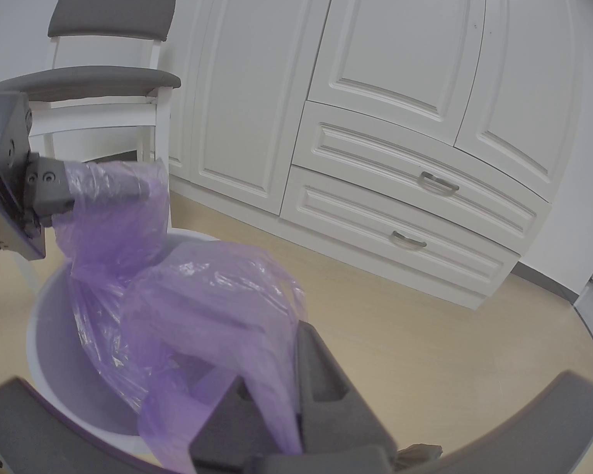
the depth at the spot at pixel (259,190), in centimeters? Just the number. Answer: 63.3
the depth at the spot at pixel (227,213), in centimeters? Just the number. Answer: 73.3
the depth at the spot at pixel (288,183), in centimeters? Just the number. Answer: 58.9
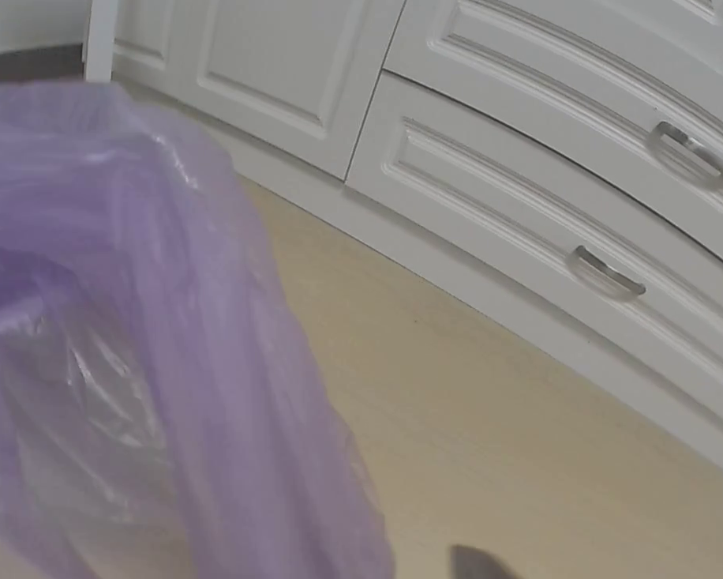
the depth at the spot at pixel (391,540), in centimeters? Just the number. Answer: 29.7
the depth at the spot at pixel (510,466), in centimeters? Just the number. Answer: 39.5
the depth at the spot at pixel (395,563), in centimeters? Just the number. Answer: 28.1
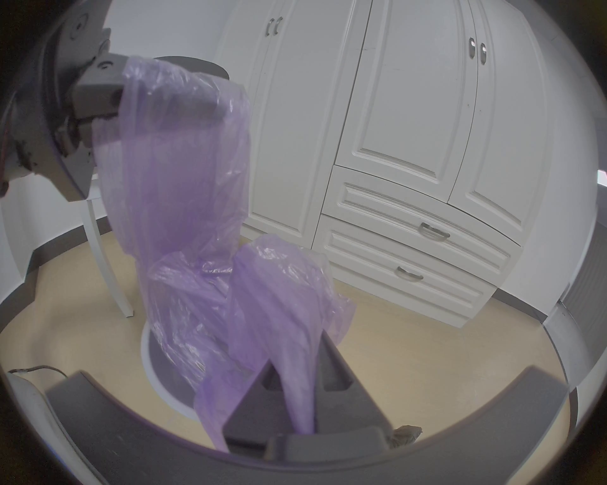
the depth at the spot at pixel (354,100), in centimeters? Just the number. Answer: 41.1
the depth at the spot at pixel (304,166), in centimeters? Just the number. Answer: 56.9
the depth at the spot at pixel (429,289), in centimeters? Just the number. Answer: 52.7
